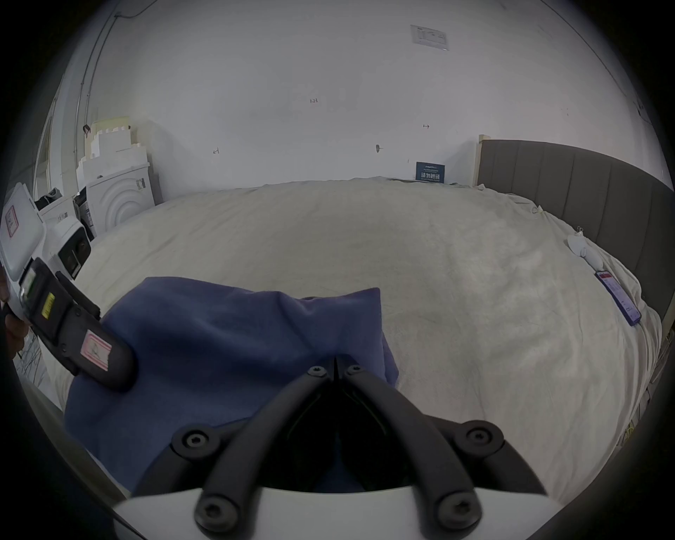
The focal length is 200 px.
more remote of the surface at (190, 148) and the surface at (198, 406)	surface at (190, 148)
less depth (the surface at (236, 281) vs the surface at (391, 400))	surface at (391, 400)
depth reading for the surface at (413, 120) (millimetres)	835
